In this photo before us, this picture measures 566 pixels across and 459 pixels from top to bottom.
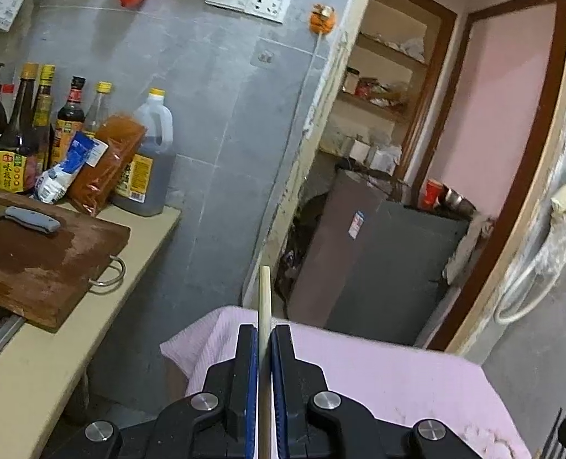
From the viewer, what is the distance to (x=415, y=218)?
118.7cm

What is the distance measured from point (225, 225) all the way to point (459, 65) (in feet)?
5.692

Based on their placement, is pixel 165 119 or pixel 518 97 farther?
pixel 518 97

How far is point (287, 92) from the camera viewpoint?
67.3 cm

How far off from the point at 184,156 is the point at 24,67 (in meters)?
0.394

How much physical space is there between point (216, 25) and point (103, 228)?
0.464 metres

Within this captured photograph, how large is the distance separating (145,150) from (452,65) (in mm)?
1865

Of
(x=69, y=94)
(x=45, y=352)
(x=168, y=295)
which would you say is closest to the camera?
(x=45, y=352)

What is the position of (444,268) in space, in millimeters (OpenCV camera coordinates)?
(666, 154, 1283)

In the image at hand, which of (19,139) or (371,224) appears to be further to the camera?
(371,224)

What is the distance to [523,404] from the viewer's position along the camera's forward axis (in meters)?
0.722

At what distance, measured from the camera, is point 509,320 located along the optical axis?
0.821m

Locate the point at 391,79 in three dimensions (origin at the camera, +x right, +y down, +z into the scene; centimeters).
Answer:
(69.0, -95.5, 193.3)

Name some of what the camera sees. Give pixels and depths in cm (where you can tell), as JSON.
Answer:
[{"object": "pale chopstick", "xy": [264, 415]}, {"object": "wooden cutting board", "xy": [14, 255], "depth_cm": 33.0}, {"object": "kitchen counter", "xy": [9, 377], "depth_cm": 21.3}]

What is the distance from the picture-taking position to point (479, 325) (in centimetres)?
92.4

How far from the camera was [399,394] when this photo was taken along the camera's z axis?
40.9cm

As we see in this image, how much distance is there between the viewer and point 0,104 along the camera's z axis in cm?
45.8

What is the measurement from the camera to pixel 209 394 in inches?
2.93
